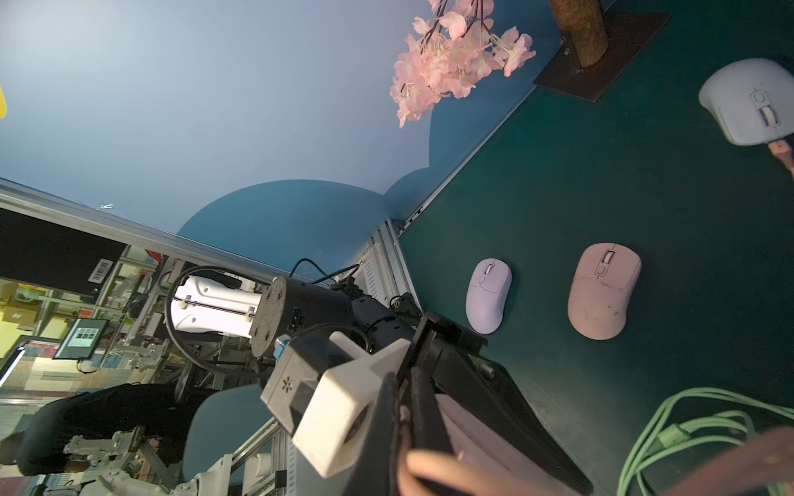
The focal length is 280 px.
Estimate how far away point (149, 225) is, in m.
0.585
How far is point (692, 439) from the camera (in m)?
0.260
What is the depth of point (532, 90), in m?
0.552
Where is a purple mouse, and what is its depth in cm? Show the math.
Position in the image: (489, 293)
Edges: (467, 291), (505, 300)
Size in pixels = √((505 − 467)² + (300 − 291)²) = 39 px
Actual size ≈ 5.8 cm
Distance from the camera = focal length × actual size ÷ size in pixels = 280 × 5.8 ÷ 39 = 41.6 cm
